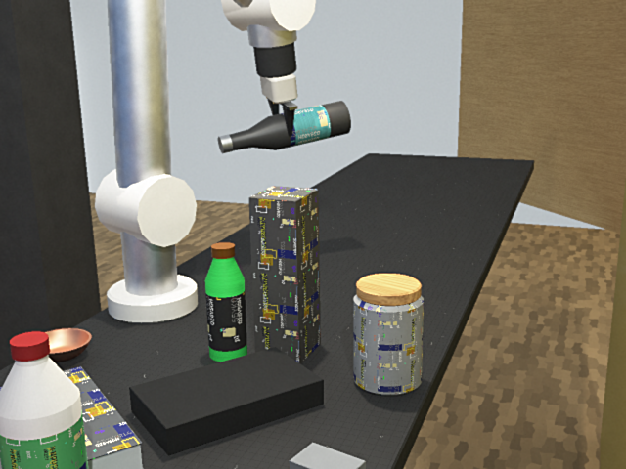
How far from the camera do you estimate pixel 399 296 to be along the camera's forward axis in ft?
2.78

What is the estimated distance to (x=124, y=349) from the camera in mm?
1026

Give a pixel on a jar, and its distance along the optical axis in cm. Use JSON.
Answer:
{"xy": [388, 334], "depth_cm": 85.6}

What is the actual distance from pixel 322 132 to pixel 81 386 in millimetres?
637

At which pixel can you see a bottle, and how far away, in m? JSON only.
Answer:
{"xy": [302, 132], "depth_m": 1.292}

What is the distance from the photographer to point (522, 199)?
569.5 centimetres

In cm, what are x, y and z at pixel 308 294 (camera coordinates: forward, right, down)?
(97.3, -0.6, 7.8)

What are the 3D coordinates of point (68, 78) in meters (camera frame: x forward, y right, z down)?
(2.259, -0.733, -0.469)

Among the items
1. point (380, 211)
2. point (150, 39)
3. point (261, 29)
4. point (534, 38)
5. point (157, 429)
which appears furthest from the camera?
point (534, 38)

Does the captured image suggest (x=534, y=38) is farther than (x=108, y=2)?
Yes

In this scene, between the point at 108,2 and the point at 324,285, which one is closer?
the point at 108,2

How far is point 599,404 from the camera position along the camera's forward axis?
107.48 inches

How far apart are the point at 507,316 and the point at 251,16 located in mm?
2678

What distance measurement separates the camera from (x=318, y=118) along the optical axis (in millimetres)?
1299

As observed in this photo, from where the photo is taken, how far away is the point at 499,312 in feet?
11.81

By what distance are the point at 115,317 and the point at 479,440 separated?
1.72 m

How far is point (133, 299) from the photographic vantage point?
111.2cm

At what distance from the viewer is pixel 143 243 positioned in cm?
110.3

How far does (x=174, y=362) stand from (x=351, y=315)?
286 mm
